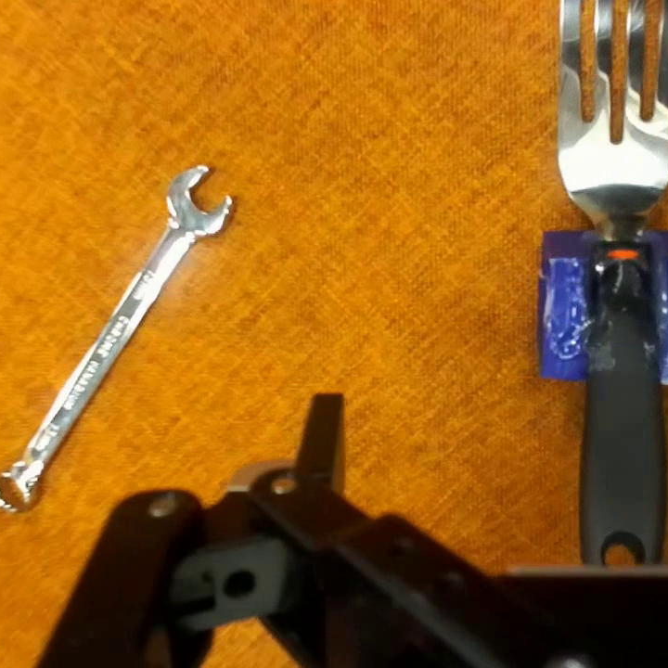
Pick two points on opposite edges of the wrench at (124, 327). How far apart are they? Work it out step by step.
Physical size ~ 15.3 cm
Endpoints: (16, 511), (197, 205)
Size in the image = sqrt((197 - 16)**2 + (511 - 205)**2) = 356 px
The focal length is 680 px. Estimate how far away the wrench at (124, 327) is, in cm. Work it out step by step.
Distance from the camera = focal length * physical size / size in the image = 680 * 15.3 / 356 = 29.2 cm
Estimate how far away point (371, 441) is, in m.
0.267
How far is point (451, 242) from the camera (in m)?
0.259
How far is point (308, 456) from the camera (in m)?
0.127
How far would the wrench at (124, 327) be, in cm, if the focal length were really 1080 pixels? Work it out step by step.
Distance from the camera = focal length * physical size / size in the image = 1080 * 15.3 / 356 = 46.4 cm
